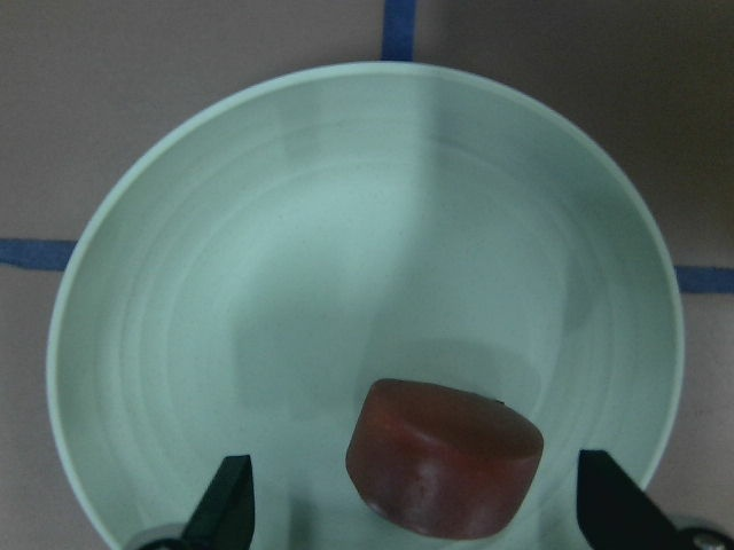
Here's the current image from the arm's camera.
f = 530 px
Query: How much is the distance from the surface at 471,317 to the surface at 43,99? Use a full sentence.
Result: Between the surface at 471,317 and the surface at 43,99, the distance is 150 mm.
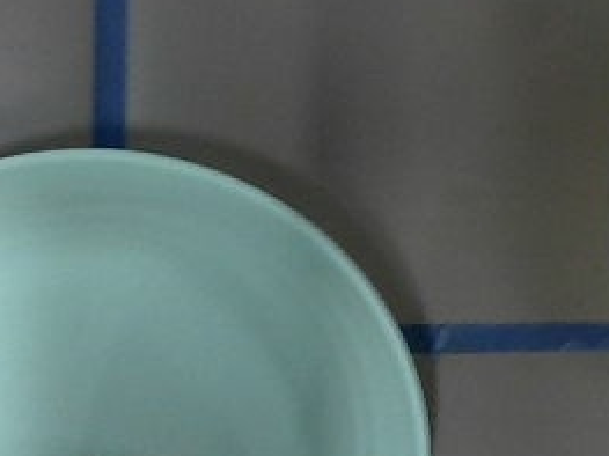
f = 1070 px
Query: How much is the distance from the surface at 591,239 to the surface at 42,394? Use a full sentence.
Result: Between the surface at 591,239 and the surface at 42,394, the distance is 166 mm.
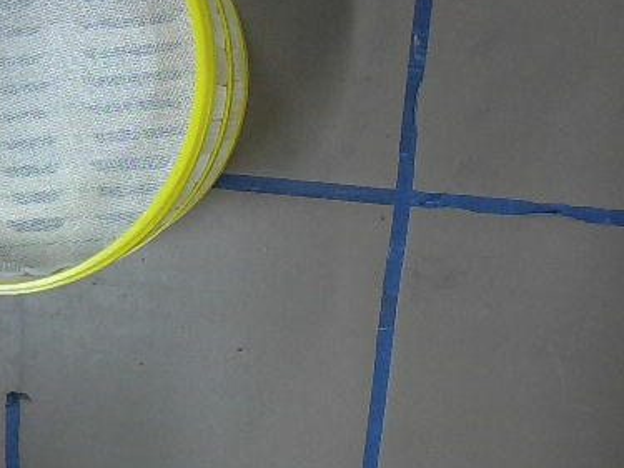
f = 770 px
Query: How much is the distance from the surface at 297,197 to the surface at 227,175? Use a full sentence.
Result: Between the surface at 297,197 and the surface at 227,175, the distance is 46 mm.
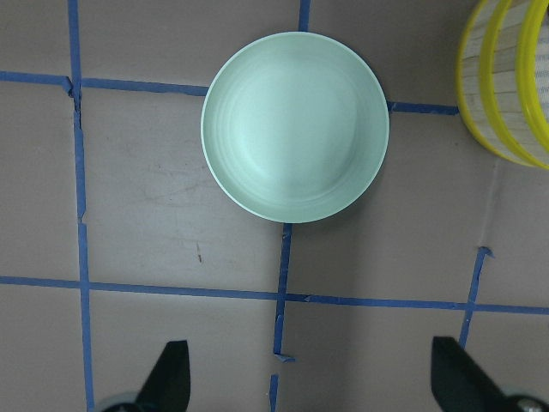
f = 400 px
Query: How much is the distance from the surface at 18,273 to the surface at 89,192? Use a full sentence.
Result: Between the surface at 18,273 and the surface at 89,192, the distance is 139 mm.
